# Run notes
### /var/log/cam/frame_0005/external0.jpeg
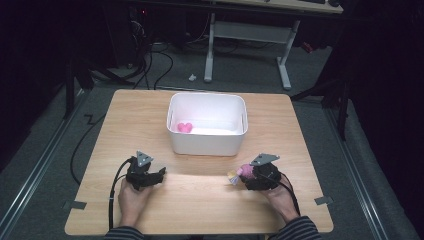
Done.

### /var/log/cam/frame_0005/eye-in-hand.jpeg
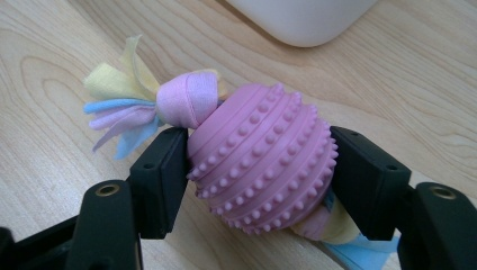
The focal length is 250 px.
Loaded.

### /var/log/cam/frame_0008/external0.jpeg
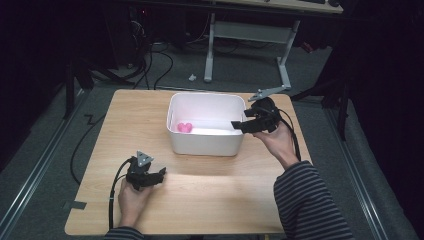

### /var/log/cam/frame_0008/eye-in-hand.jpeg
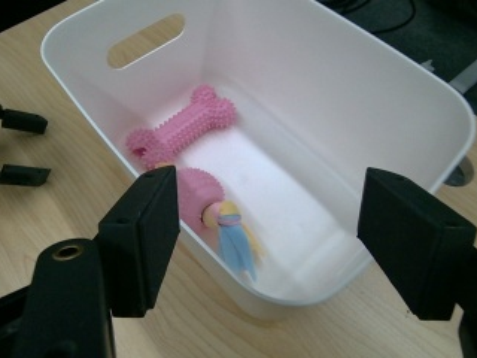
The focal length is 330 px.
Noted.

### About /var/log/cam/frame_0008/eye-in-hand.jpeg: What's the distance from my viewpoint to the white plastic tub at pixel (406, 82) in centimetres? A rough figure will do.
The white plastic tub at pixel (406, 82) sits about 22 cm away.

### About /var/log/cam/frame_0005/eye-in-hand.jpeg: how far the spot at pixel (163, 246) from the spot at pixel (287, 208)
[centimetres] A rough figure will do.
My estimate is 7 cm.

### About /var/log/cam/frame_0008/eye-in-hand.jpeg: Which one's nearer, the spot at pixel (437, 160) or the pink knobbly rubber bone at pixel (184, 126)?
the spot at pixel (437, 160)

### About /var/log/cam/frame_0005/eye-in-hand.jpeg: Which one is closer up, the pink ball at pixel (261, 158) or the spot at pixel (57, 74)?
The pink ball at pixel (261, 158) is nearer the lens.

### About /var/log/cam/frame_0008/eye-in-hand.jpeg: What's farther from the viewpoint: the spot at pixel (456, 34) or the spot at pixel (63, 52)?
I'd go with the spot at pixel (456, 34).

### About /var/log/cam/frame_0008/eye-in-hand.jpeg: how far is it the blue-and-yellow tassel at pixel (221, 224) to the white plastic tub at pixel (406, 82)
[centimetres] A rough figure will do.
About 18 cm.

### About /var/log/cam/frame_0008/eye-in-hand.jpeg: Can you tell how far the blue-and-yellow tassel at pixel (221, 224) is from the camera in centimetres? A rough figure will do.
Close to 28 cm.

